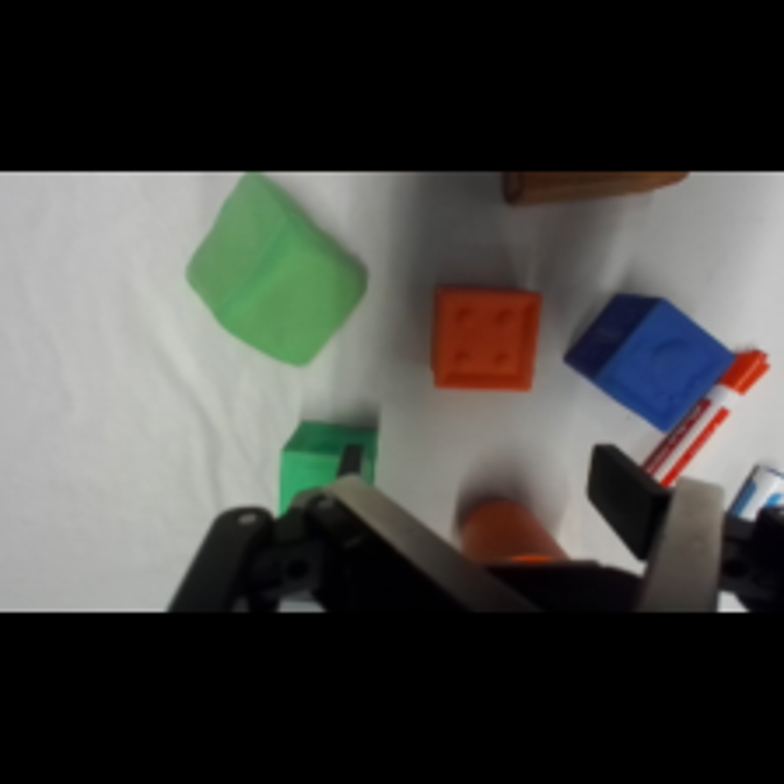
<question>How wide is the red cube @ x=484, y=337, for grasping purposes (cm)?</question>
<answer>5.7</answer>
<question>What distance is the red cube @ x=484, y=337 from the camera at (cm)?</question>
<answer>24.0</answer>
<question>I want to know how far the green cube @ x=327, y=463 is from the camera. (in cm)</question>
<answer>25.9</answer>
